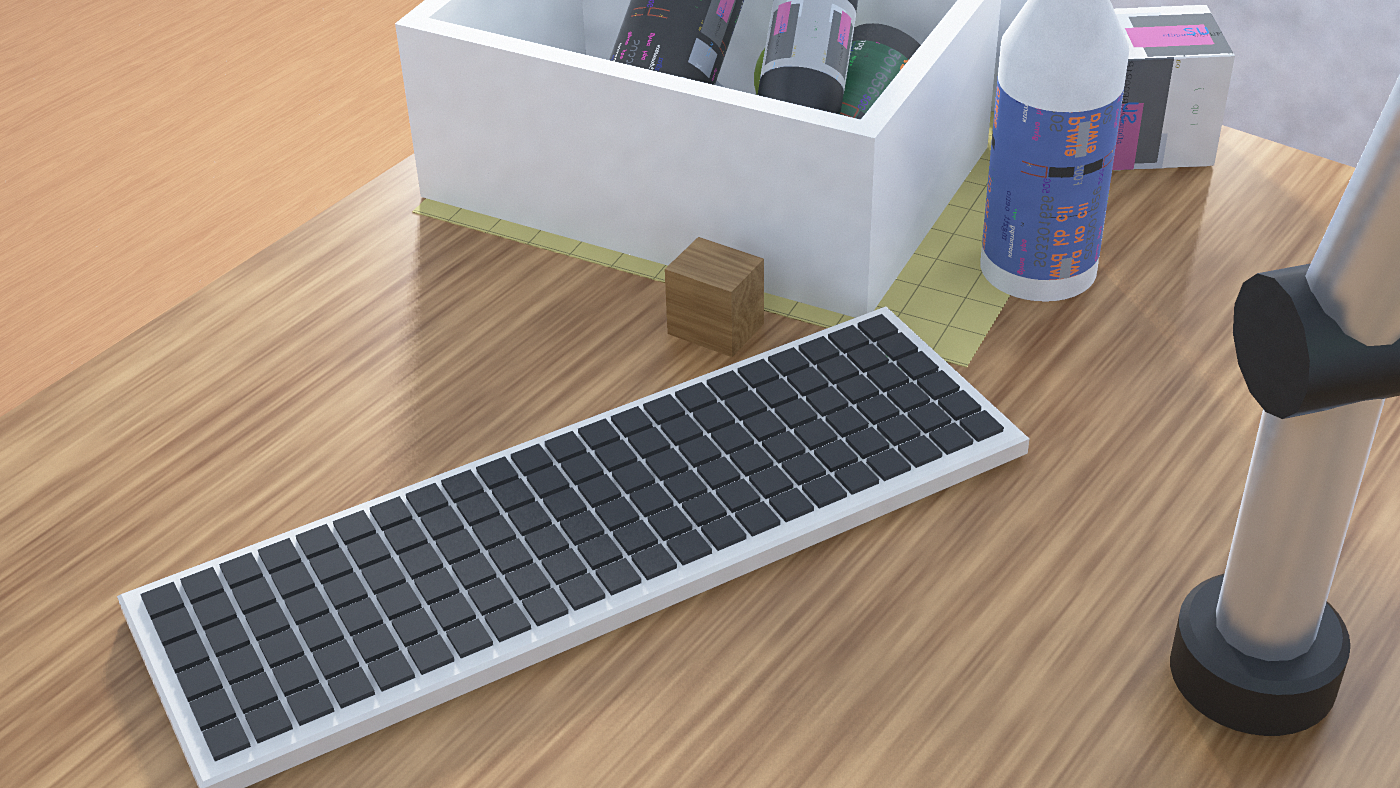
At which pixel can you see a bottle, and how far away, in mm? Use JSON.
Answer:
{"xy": [808, 52], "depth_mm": 995}

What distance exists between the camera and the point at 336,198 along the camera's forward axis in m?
2.582

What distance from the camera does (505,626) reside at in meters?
0.816

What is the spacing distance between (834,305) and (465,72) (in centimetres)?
25.3

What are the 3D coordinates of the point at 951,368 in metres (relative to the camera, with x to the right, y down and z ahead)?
(0.134, -0.014, 0.955)

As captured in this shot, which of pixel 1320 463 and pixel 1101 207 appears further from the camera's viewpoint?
pixel 1101 207

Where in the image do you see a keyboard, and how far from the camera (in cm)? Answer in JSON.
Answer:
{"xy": [551, 544], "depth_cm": 85.6}

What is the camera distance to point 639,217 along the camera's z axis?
3.426 feet

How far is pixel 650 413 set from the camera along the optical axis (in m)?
0.929

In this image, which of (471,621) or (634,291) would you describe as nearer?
(471,621)

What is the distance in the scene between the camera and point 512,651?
809mm

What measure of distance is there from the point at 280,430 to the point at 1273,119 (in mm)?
964

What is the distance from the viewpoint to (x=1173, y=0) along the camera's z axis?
1542 mm

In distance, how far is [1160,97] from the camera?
1.090 meters

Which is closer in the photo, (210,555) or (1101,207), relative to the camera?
(210,555)

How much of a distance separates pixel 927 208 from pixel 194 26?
7.275 feet

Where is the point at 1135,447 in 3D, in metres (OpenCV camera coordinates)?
(0.225, 0.028, 0.926)

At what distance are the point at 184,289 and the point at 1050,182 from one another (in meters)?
1.699

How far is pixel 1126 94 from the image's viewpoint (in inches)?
42.80
